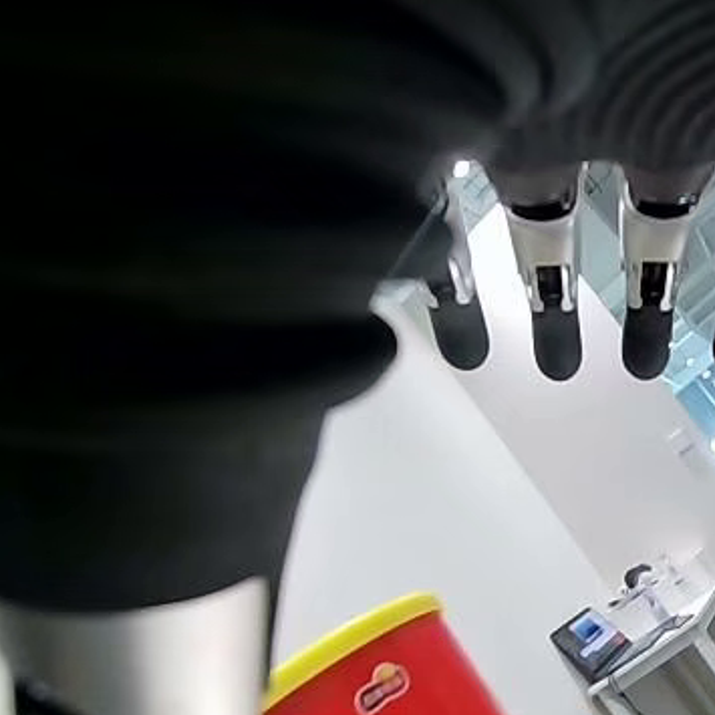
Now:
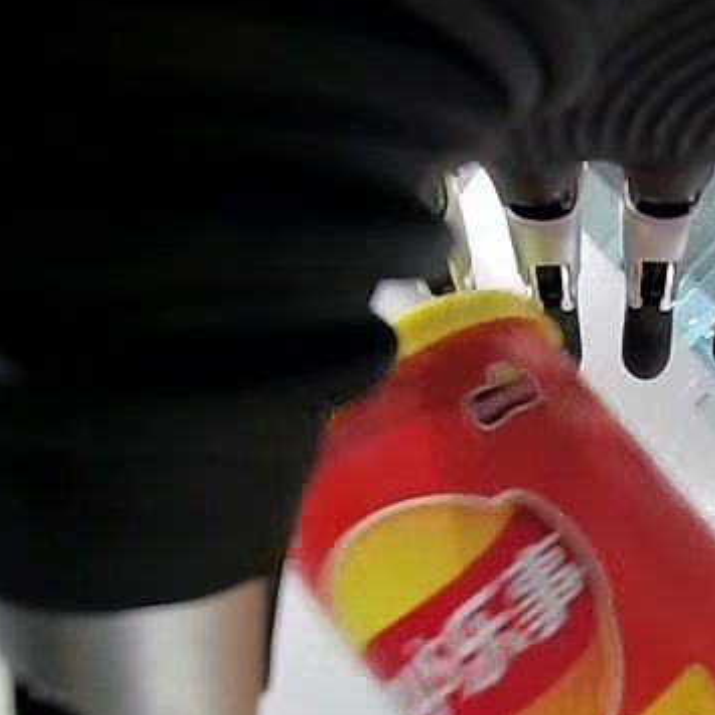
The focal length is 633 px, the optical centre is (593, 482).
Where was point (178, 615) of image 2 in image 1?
on the gripper
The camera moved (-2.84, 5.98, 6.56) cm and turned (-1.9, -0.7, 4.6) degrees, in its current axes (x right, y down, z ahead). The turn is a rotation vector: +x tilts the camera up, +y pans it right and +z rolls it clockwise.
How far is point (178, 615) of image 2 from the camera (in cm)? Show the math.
Match in image 1: it moves with the camera, so can't triangulate
Depth ≈ 5.0 cm
